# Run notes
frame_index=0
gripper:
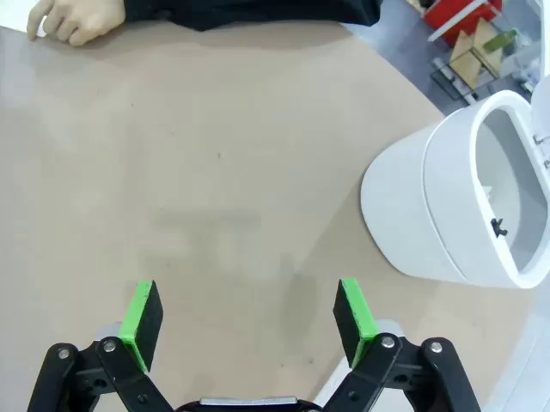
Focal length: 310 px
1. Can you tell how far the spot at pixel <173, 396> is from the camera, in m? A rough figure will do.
The depth is 0.22 meters.
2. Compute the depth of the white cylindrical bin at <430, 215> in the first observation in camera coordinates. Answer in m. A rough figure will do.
Somewhere near 0.19 meters.
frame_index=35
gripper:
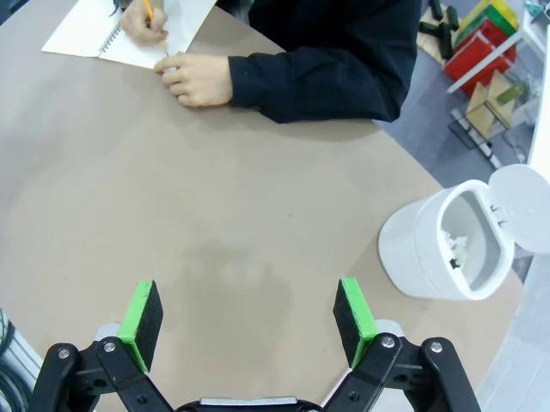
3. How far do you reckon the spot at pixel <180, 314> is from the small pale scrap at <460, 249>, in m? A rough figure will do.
That's roughly 0.40 meters.
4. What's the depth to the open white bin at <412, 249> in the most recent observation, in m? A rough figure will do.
0.34 meters or so.
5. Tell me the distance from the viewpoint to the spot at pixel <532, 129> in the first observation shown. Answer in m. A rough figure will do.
0.18 meters, roughly.
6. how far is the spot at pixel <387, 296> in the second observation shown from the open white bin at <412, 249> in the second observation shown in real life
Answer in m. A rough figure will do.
0.10 meters
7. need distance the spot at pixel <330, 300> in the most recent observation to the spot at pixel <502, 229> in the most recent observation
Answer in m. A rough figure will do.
0.25 meters or so.
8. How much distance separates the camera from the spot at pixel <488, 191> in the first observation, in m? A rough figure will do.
I'd estimate 0.26 meters.
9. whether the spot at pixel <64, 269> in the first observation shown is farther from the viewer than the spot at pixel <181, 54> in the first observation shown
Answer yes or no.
No
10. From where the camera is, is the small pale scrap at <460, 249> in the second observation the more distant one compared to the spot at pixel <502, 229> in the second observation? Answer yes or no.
Yes
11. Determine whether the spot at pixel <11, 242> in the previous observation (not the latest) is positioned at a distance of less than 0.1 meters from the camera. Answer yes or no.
No
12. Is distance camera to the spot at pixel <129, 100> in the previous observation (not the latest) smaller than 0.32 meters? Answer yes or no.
Yes
